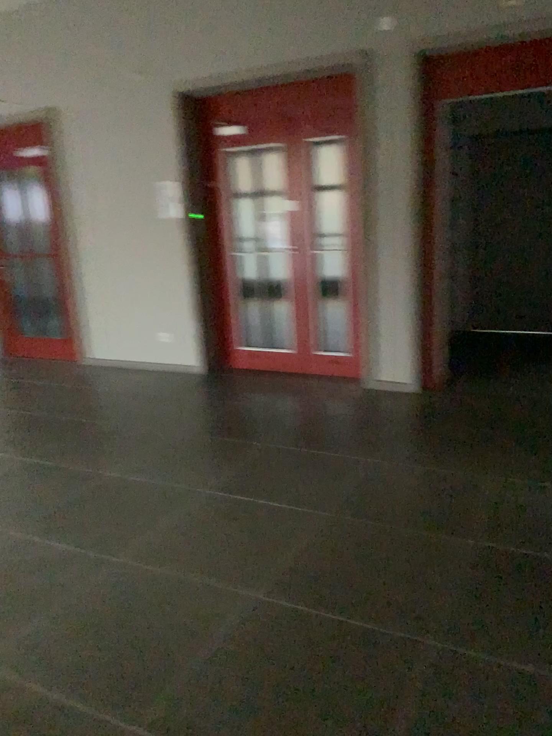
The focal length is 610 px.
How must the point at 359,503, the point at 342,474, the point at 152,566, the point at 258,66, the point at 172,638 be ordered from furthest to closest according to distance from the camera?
the point at 258,66 → the point at 342,474 → the point at 359,503 → the point at 152,566 → the point at 172,638

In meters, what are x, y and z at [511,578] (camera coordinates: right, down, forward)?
(0.91, 0.84, 2.35)

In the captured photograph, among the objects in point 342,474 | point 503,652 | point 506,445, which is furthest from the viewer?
point 506,445

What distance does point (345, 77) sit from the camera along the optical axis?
4.60 meters

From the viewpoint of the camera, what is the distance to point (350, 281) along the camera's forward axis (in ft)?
15.9

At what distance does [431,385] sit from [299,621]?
290cm

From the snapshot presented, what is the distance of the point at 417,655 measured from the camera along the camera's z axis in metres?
1.97

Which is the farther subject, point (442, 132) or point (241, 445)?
point (442, 132)

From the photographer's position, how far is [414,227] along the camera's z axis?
4.50 m

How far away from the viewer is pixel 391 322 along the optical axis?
15.5ft

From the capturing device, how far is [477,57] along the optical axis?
4117 mm

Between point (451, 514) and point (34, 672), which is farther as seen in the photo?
point (451, 514)

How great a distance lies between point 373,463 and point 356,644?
1494mm

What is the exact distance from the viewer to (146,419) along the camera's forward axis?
14.3ft

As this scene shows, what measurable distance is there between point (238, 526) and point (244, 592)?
1.71ft

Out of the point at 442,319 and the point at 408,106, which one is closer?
the point at 408,106

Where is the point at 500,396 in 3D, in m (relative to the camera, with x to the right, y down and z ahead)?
(1.64, 0.27, 4.44)

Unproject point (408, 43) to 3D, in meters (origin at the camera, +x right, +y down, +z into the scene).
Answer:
(0.90, -2.14, 4.13)

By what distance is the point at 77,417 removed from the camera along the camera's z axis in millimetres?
4492

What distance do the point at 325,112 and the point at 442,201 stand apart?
45.9 inches

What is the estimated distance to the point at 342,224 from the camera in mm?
4871

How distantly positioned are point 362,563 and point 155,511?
1099mm

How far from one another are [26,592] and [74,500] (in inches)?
31.3
